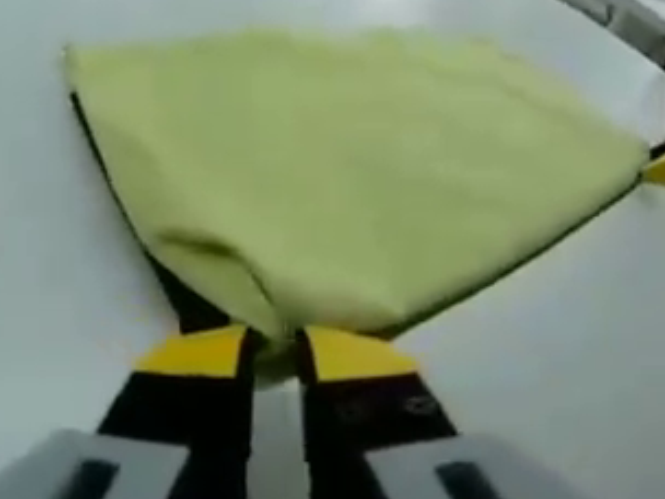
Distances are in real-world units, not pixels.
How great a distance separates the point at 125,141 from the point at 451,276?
15.4cm

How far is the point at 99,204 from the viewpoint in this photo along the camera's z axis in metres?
0.170

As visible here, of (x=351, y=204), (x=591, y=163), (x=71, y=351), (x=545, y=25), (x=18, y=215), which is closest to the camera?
(x=71, y=351)

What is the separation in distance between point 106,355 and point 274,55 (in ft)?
0.712

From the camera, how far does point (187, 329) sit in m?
0.148

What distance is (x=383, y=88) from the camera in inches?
11.08

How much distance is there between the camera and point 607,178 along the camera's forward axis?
0.926 ft

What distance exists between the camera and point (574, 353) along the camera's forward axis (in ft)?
0.603

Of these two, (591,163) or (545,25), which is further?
(545,25)

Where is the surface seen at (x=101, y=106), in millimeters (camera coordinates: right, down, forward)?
(-115, -68, 201)

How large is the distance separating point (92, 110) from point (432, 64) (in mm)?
249

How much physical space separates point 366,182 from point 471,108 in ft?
0.423

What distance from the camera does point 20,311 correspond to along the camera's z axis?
5.17 inches

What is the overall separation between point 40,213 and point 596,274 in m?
0.266

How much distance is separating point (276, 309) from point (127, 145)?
105 millimetres

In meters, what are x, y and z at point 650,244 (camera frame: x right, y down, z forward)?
(0.211, 0.010, 0.255)

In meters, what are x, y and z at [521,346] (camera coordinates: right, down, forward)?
(0.079, 0.044, 0.180)

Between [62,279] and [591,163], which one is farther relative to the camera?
[591,163]

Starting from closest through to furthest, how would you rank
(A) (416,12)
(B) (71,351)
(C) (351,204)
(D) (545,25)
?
1. (B) (71,351)
2. (C) (351,204)
3. (A) (416,12)
4. (D) (545,25)

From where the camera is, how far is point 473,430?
15.1 centimetres

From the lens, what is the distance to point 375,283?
17.6 cm

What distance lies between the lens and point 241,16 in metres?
0.320

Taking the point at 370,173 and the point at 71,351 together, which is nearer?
the point at 71,351
